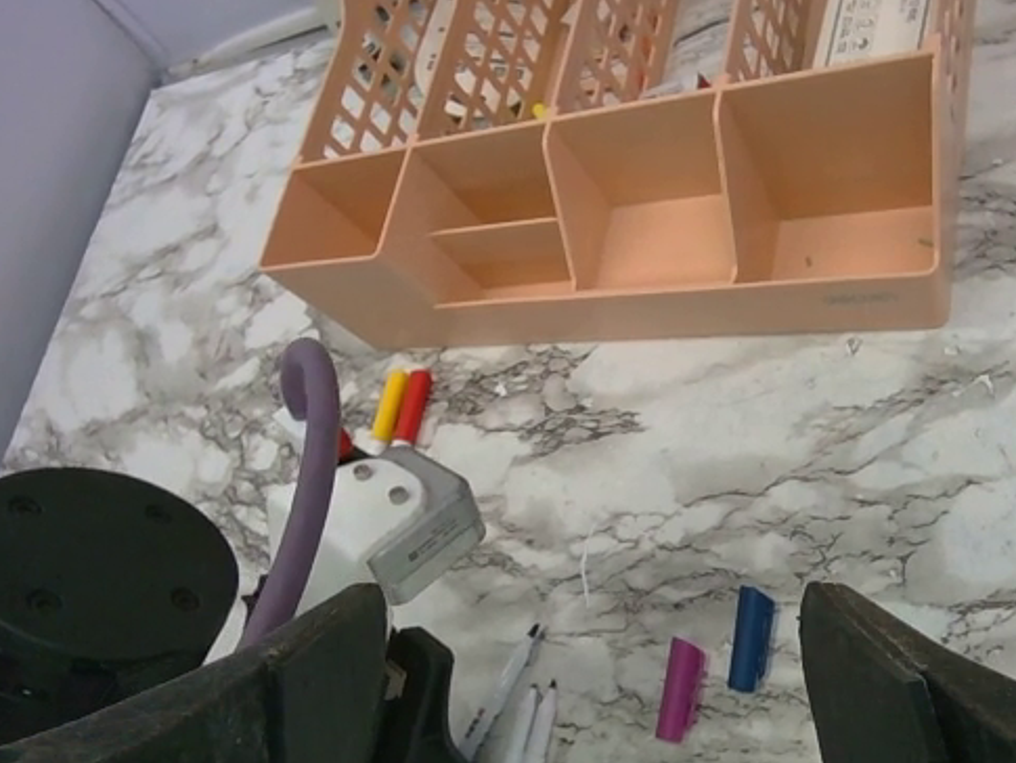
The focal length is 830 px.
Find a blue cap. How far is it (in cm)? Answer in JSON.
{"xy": [748, 661], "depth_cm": 32.9}
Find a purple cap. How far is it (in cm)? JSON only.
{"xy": [683, 678], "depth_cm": 33.8}
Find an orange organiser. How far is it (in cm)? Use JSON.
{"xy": [778, 200], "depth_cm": 38.0}
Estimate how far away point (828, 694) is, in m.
0.13
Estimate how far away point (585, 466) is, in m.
0.40
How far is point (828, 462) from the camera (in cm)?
35.0
